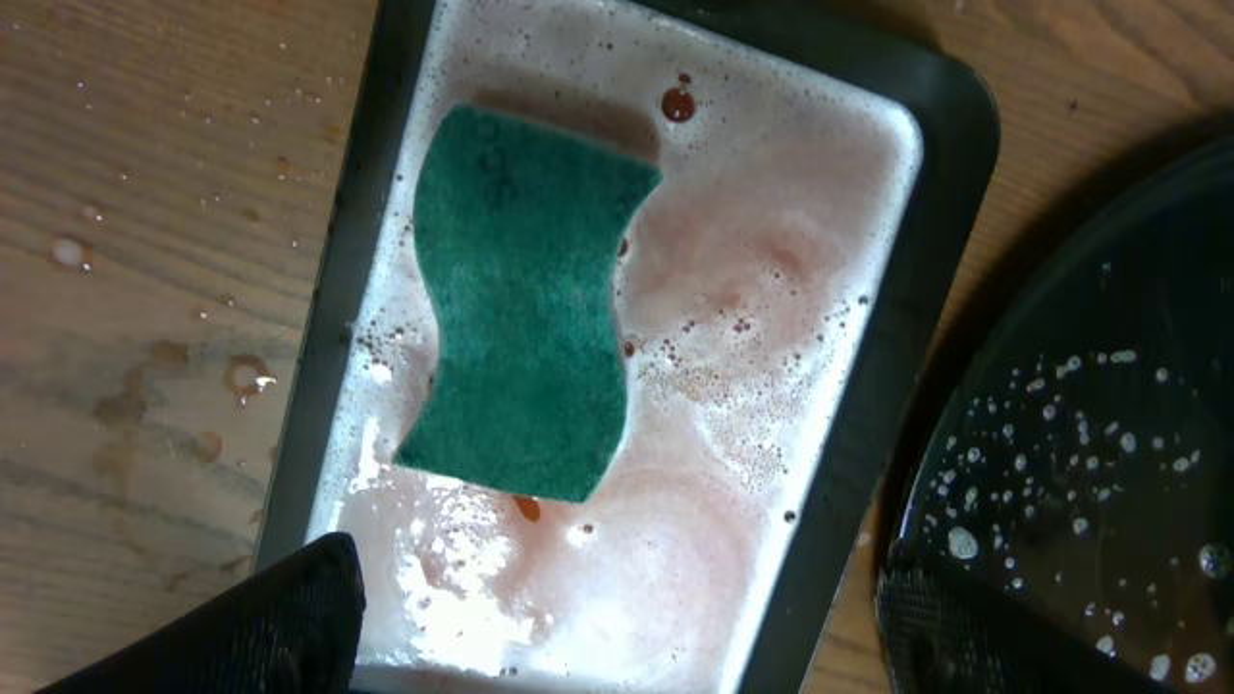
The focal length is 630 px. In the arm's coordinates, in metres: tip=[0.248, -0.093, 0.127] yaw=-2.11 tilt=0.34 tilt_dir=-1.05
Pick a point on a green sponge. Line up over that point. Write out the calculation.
Green sponge: pixel (529, 195)
Where the gripper would land: (557, 387)
Offset right in the image ~ -0.009 m
Offset up in the image ~ 0.063 m
Image right, in the arm's axes = (cos(yaw), sin(yaw)) = (cos(-2.11), sin(-2.11)) = (-0.513, -0.858)
Image up, in the arm's axes = (-sin(yaw), cos(yaw)) = (0.858, -0.513)
Move = offset right * image right + offset up * image up = -0.009 * (-0.513, -0.858) + 0.063 * (0.858, -0.513) = (0.059, -0.025) m
Target = tip + move = (0.248, -0.093) + (0.059, -0.025) = (0.307, -0.118) m
Length of the move = sqrt(0.059**2 + (-0.025)**2) = 0.064 m
Already lined up (within 0.02 m)? 0.064 >= 0.02, so no
